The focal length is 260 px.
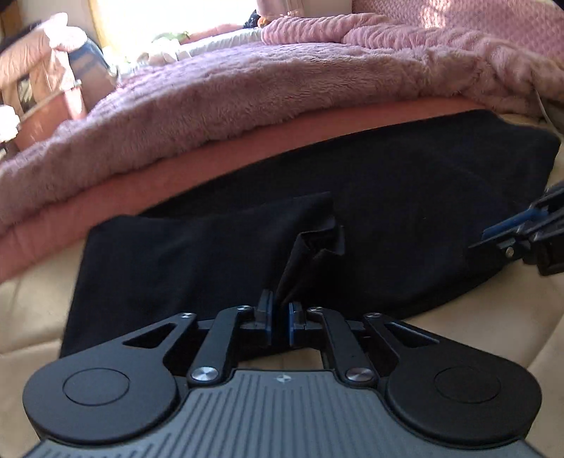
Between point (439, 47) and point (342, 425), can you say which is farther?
point (439, 47)

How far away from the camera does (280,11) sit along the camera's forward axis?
1.521m

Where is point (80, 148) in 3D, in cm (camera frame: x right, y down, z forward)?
(-29.4, -12.7, 28.4)

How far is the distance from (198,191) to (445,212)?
25.4 centimetres

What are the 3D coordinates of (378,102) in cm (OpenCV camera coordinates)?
(16.6, -22.8, 38.7)

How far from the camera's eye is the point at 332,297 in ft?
0.535

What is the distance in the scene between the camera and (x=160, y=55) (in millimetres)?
1460

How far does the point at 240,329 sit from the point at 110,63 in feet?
7.365

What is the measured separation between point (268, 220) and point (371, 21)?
4.079 feet

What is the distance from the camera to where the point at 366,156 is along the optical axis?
0.906 feet

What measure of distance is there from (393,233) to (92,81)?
2167 millimetres

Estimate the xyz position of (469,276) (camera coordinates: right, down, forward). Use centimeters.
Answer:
(13.1, 2.9, 14.8)

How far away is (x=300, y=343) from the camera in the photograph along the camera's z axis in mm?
100

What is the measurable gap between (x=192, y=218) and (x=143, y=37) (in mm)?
2320

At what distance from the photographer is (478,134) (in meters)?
0.305

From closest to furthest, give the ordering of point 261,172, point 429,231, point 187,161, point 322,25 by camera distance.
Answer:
point 429,231, point 261,172, point 187,161, point 322,25

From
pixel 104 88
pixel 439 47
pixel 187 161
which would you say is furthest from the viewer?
pixel 104 88

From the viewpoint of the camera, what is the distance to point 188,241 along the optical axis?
210mm

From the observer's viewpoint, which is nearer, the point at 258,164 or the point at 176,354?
the point at 176,354

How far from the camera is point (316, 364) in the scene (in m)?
0.140

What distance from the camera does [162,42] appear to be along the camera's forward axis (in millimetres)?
1534

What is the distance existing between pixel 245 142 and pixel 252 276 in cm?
22.3

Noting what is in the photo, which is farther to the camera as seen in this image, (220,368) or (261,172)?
(261,172)
